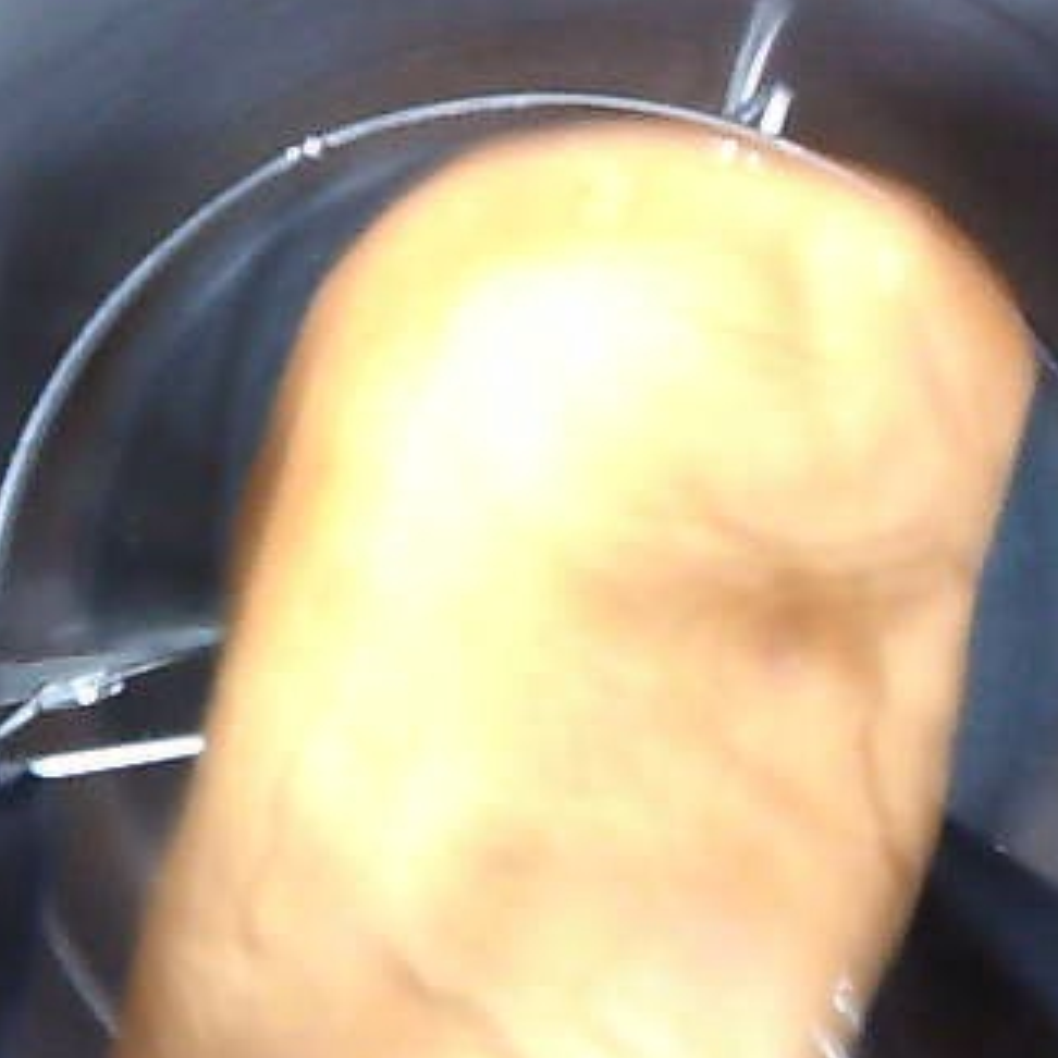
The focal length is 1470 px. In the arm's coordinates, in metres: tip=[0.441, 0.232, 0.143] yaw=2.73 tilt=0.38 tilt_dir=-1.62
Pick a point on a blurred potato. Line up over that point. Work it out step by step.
Blurred potato: at (569, 690)
Where the gripper would land: (446, 813)
Offset right in the image ≈ 0.012 m
Offset up in the image ≈ 0.016 m
Image right, in the arm's axes = (cos(yaw), sin(yaw)) = (cos(2.73), sin(2.73)) = (-0.916, 0.400)
Image up, in the arm's axes = (-sin(yaw), cos(yaw)) = (-0.400, -0.916)
Move = offset right × image right + offset up × image up = 0.012 × (-0.916, 0.400) + 0.016 × (-0.400, -0.916) = (-0.017, -0.010) m
New position = tip + move = (0.441, 0.232) + (-0.017, -0.010) = (0.424, 0.222) m
Length of the move = √((-0.017)² + (-0.010)²) = 0.01972 m
Lined up before the move (within 0.02 m)? 0.01972 < 0.02, so yes
